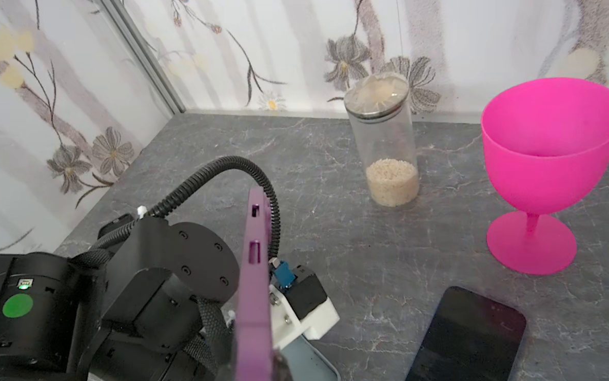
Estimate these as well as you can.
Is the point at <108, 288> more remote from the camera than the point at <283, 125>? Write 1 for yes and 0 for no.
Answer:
0
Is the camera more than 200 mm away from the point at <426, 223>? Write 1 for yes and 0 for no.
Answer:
1
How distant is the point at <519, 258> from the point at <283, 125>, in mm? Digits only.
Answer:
431
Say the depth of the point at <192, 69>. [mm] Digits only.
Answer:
794
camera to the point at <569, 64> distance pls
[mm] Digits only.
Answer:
488
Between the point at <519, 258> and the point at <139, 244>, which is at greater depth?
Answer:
point at <519, 258>
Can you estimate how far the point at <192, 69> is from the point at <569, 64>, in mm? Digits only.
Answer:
677
